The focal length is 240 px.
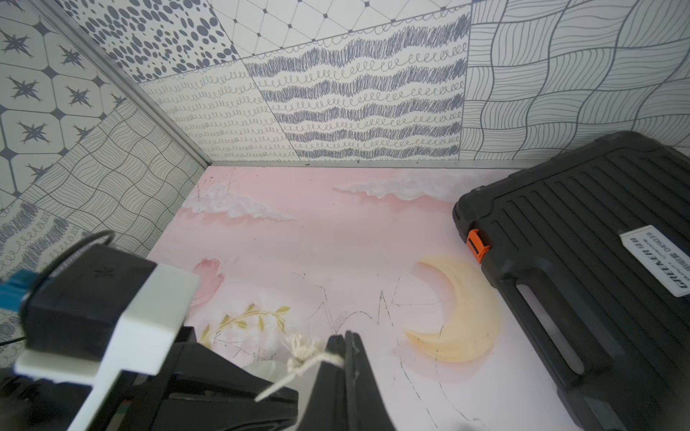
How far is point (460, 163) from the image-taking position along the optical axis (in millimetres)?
524

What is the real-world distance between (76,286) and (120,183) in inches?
30.31

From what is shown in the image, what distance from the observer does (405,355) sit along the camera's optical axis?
0.360 metres

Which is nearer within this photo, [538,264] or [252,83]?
[538,264]

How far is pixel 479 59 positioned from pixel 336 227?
0.368 metres

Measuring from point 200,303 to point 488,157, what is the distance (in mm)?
686

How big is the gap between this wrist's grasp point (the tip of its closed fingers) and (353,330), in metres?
0.335

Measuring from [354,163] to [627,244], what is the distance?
1.587 feet

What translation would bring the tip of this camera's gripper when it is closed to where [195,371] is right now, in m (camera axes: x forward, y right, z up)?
(0.051, -0.090, -0.041)

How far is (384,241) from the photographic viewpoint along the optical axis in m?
0.468

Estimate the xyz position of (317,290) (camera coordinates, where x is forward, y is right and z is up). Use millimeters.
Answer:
(458, -46, -142)

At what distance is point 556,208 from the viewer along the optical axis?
32.6 centimetres

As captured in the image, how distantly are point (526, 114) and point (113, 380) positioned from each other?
55.9 cm

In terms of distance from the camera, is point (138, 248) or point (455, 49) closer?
point (455, 49)

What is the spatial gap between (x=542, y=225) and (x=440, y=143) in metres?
0.251

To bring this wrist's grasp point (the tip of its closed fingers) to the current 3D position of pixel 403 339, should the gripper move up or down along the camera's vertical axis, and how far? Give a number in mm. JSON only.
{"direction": "down", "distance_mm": 136}

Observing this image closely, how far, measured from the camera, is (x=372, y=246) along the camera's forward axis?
0.471 meters

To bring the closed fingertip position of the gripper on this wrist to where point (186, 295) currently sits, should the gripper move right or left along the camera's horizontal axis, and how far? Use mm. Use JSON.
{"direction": "left", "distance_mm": 69}

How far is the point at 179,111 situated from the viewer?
0.685 m

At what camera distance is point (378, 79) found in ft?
1.432

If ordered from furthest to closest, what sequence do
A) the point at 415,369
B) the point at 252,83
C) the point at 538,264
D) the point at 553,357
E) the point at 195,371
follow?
the point at 252,83
the point at 415,369
the point at 538,264
the point at 553,357
the point at 195,371

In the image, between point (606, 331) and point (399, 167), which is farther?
point (399, 167)

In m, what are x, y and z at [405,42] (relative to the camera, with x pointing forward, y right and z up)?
(0.378, 0.099, 0.245)

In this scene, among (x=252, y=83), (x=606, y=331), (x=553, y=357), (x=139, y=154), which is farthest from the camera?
(x=139, y=154)

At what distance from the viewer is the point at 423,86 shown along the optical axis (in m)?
0.424

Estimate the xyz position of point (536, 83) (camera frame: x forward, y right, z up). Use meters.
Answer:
(0.371, 0.301, 0.182)

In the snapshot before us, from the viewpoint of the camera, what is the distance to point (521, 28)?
32.4 cm
